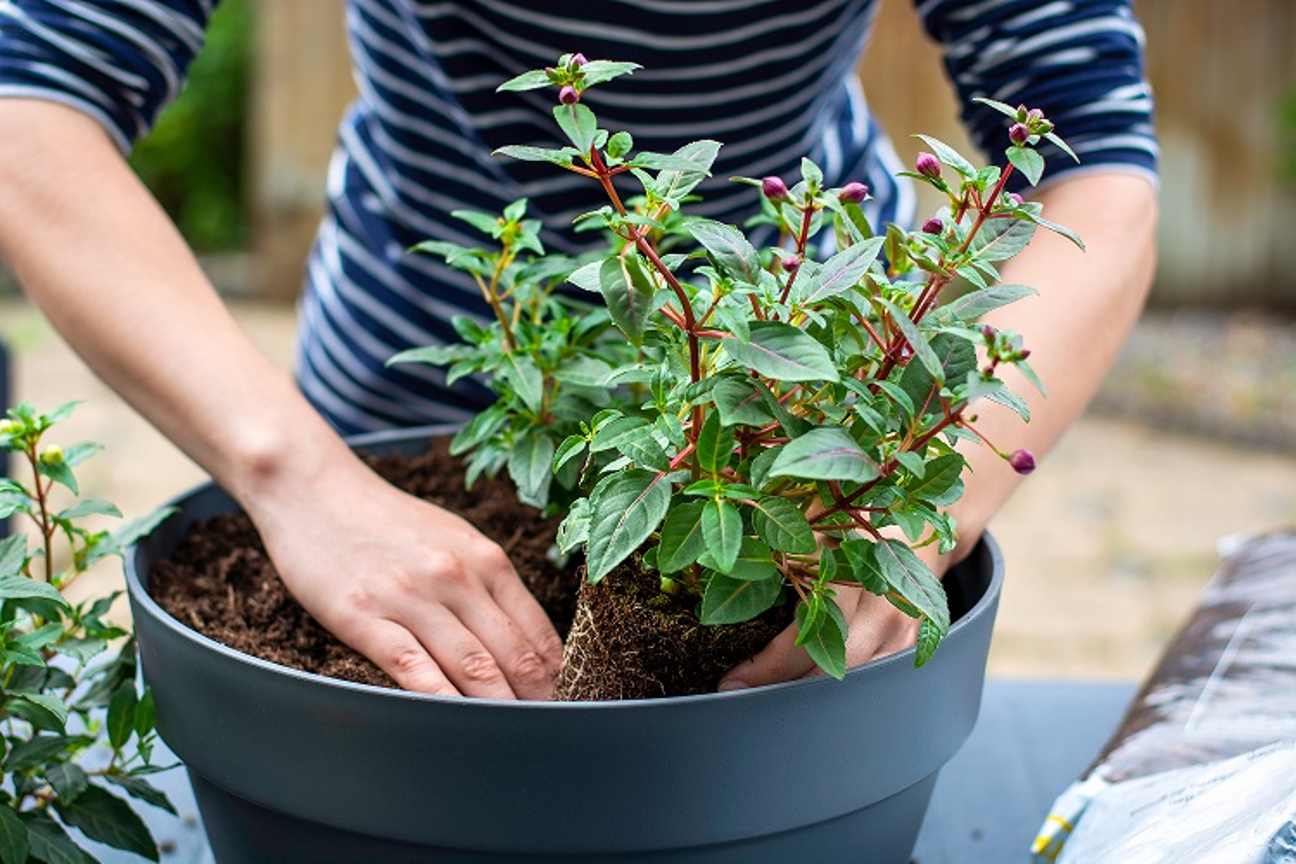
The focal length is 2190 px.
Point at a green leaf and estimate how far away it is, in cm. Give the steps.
Location: (783, 353)
Endpoints: (726, 339), (835, 367)
Span in the image = sqrt((835 - 726)^2 + (367 - 339)^2) = 113 px
True span ≈ 4.7 cm
Depth = focal length * true span / span in the image = 2190 * 4.7 / 113 = 91.1 cm
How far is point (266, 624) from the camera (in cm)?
110.4
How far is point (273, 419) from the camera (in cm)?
112.1
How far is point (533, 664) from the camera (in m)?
1.06
